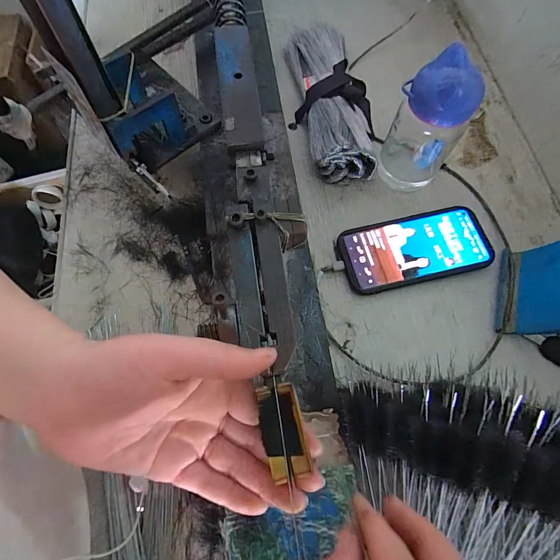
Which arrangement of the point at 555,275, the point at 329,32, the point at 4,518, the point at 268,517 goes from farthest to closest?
1. the point at 329,32
2. the point at 555,275
3. the point at 268,517
4. the point at 4,518

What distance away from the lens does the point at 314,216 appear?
399mm

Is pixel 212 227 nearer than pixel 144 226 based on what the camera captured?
Yes

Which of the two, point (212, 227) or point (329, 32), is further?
point (329, 32)

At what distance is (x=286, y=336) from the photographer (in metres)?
0.195

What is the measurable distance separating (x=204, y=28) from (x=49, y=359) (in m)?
0.459

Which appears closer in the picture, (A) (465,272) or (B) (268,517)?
(B) (268,517)

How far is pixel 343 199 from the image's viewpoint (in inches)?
16.10

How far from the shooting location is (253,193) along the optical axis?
233mm

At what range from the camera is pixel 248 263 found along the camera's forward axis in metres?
0.210

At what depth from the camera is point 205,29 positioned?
43.7 centimetres

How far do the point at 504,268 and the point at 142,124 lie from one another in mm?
407

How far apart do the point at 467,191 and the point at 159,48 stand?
0.419m

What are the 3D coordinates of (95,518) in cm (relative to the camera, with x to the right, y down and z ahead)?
(-16.4, 21.1, 29.2)

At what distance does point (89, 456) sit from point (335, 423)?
184mm

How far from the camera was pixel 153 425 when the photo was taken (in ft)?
0.612

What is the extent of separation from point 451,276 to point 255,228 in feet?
0.837

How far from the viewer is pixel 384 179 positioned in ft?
1.343

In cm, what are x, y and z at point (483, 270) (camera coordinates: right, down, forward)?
(22.6, -1.1, 36.6)

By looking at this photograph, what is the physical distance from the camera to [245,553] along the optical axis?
0.247 metres

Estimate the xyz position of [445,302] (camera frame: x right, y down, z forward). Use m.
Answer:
(0.181, 0.024, 0.359)

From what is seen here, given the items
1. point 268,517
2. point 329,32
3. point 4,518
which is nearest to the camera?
point 4,518

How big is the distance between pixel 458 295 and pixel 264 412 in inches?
10.78
